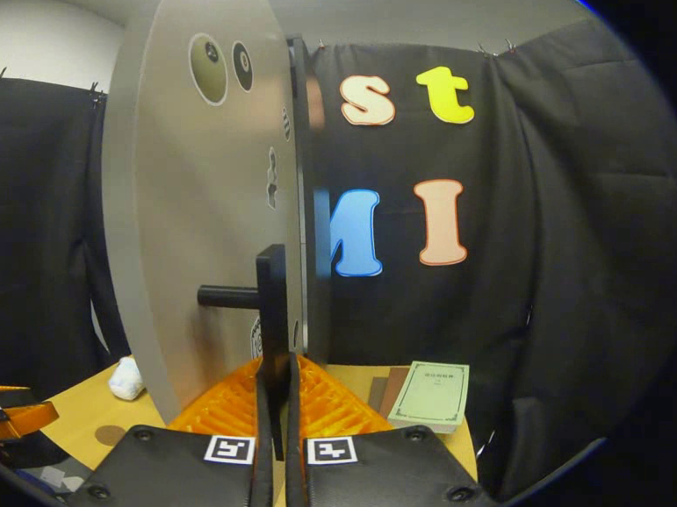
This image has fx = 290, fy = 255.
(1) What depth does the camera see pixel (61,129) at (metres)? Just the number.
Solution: 0.639
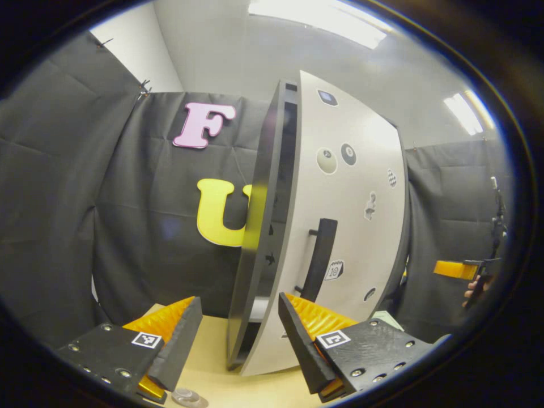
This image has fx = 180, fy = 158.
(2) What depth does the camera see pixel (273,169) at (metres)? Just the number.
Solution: 0.332
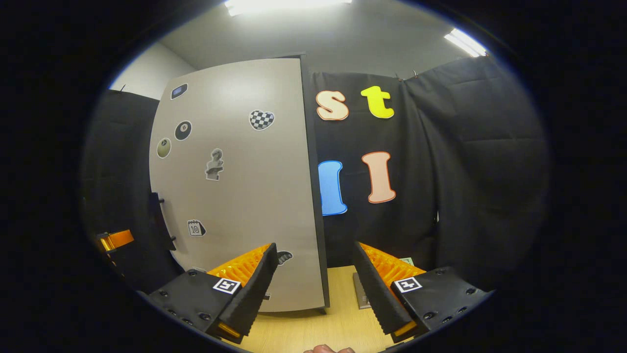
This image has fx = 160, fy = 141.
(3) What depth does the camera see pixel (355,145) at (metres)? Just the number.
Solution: 0.844
